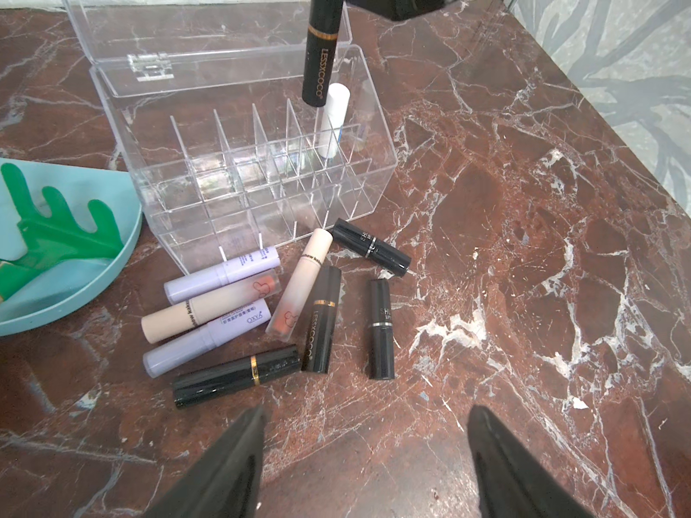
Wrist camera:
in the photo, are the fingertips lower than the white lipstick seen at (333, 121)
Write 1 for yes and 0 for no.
1.

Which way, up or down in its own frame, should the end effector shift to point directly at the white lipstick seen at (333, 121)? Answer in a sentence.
To aim directly at the white lipstick seen at (333, 121), the end effector must shift, in its own frame, up.

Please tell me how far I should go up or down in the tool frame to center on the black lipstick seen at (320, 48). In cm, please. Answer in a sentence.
For the arm to point straight at the black lipstick seen at (320, 48), its up/down shift in the gripper's own frame is 11.7 cm up.

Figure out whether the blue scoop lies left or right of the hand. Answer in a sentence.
Compared with the jaws, the blue scoop is off to the left.

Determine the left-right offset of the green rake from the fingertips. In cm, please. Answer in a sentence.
Relative to the jaws, the side-to-side position of the green rake is 21.6 cm to the left.

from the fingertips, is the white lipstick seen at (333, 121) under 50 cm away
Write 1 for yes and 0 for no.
1

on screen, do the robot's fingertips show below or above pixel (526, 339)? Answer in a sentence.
In the 2D image, the robot's fingertips are below pixel (526, 339).

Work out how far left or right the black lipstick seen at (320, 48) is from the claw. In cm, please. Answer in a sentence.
The arm's lateral step to align the jaws with the black lipstick seen at (320, 48) is 3.0 cm to the left.

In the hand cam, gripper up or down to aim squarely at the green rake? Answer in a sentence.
To be aimed dead at the green rake, I should move in my camera view up.

